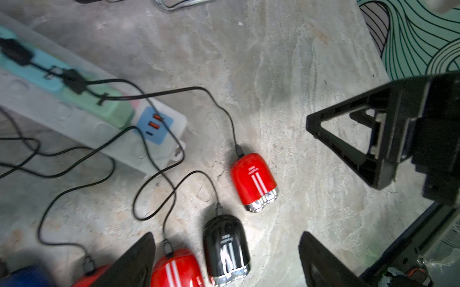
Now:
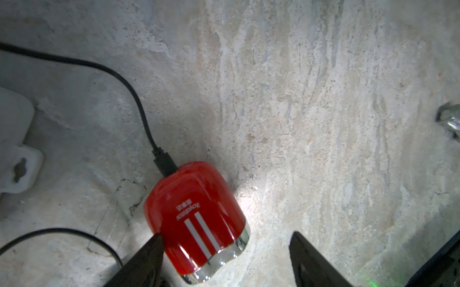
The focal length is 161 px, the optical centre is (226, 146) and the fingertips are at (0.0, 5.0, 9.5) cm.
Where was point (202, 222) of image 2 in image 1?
[259, 178]
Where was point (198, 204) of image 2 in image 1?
[258, 168]
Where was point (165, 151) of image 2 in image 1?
[239, 146]
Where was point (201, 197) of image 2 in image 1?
[259, 165]
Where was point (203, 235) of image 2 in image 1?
[259, 183]
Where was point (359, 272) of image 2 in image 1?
[346, 239]
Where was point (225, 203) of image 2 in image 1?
[268, 172]
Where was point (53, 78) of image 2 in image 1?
[192, 113]
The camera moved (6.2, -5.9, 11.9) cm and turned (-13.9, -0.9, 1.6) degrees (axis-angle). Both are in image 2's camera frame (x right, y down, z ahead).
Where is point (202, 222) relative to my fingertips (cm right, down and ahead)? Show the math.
Match in image 1: (259, 178)
Lens distortion: small
With the camera's turn undone = (259, 178) rotated by (13.9, 0.9, -1.6) degrees = (261, 138)
Parallax in y = 138 - 222 = -84 px
Pixels from centre = 138 - 146 = -8 px
Depth = (focal length * move down - pixels from centre * move ahead) / parallax = (161 * (-5.9) - (-8) * 11.9) / (-84) = (-949.9 - (-95.2)) / (-84) = -854.7 / (-84) = 10.2 cm
Right of the camera ~ -1.5 cm
Down from the camera ~ 4.5 cm
Offset = (right, down, depth) - fingertips = (-1.5, 4.5, 10.2) - (0.0, 5.0, 9.5) = (-1.5, -0.5, 0.7) cm
Between the fingers? maybe
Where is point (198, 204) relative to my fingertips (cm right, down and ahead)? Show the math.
Match in image 1: (258, 168)
Lens distortion: small
With the camera's turn undone = (258, 168) rotated by (13.9, 0.9, -1.6) degrees = (261, 128)
Parallax in y = 128 - 204 = -76 px
Pixels from centre = 128 - 146 = -18 px
Depth = (focal length * move down - pixels from centre * move ahead) / parallax = (161 * (-5.9) - (-18) * 11.9) / (-76) = (-949.9 - (-214.2)) / (-76) = -735.7 / (-76) = 9.7 cm
Right of the camera ~ -1.7 cm
Down from the camera ~ 3.3 cm
Offset = (right, down, depth) - fingertips = (-1.7, 3.3, 9.7) - (0.0, 5.0, 9.5) = (-1.7, -1.7, 0.2) cm
Between the fingers? maybe
